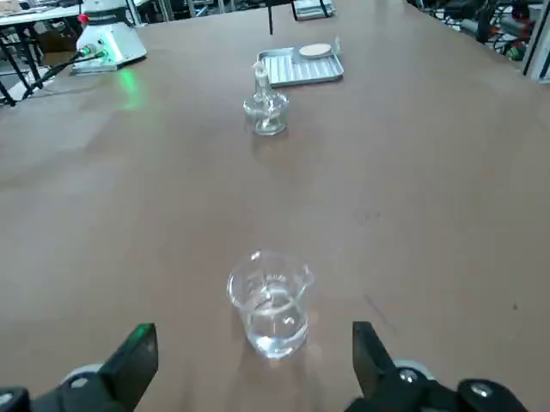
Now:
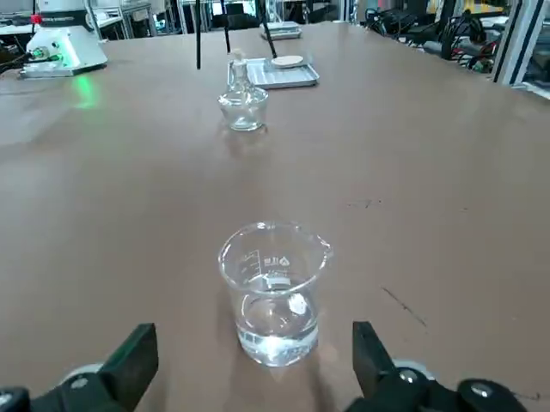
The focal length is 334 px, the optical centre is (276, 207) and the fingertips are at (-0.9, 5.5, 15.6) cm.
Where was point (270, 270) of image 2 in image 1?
[271, 284]
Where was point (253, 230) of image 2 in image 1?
[248, 261]
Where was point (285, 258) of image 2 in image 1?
[283, 276]
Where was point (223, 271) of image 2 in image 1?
[229, 293]
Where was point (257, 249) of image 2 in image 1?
[260, 269]
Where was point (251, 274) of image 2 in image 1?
[257, 286]
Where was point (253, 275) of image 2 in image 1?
[257, 288]
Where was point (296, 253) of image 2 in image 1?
[290, 275]
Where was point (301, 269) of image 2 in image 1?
[293, 287]
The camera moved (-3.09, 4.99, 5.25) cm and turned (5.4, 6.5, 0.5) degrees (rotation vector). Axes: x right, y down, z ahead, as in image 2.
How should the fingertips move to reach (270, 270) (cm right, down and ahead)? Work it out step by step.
Match in image 1: (271, 284)
Lens distortion: small
With the camera's turn undone = (271, 284) rotated by (-5.4, -6.5, -0.5) degrees = (233, 319)
Shift in y = 319 - 270 = 49 px
Pixels from centre = 319 - 207 = 112 px
Depth = (focal length · move down - pixels from centre · move ahead) / shift = (334 · 4.99 - 112 · 5.25) / 49 = (1666.66 - 588) / 49 = 1078.66 / 49 = 22.0 cm
Right of the camera = (x - centre x) · depth / focal length = (270 - 276) · 22.0 / 334 = -0.4 cm
Down from the camera = (y - centre y) · depth / focal length = (270 - 207) · 22.0 / 334 = 4.1 cm
From the fingertips = (right, down, depth) - fingertips = (-0.4, 4.1, 22.0) - (-0.9, 5.5, 15.6) = (0.5, -1.4, 6.4) cm
If I closed now, would that point be between the fingertips? no
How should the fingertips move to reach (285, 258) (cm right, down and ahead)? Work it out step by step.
Match in image 1: (283, 276)
Lens distortion: small
With the camera's turn undone = (283, 276) rotated by (-5.4, -6.5, -0.5) degrees = (245, 310)
Shift in y = 310 - 258 = 52 px
Pixels from centre = 310 - 207 = 103 px
Depth = (focal length · move down - pixels from centre · move ahead) / shift = (334 · 4.99 - 103 · 5.25) / 52 = (1666.66 - 540.75) / 52 = 1125.91 / 52 = 21.7 cm
Right of the camera = (x - centre x) · depth / focal length = (285 - 276) · 21.7 / 334 = 0.6 cm
Down from the camera = (y - centre y) · depth / focal length = (258 - 207) · 21.7 / 334 = 3.3 cm
From the fingertips = (right, down, depth) - fingertips = (0.6, 3.3, 21.7) - (-0.9, 5.5, 15.6) = (1.5, -2.2, 6.1) cm
If I closed now, would that point be between the fingertips? no
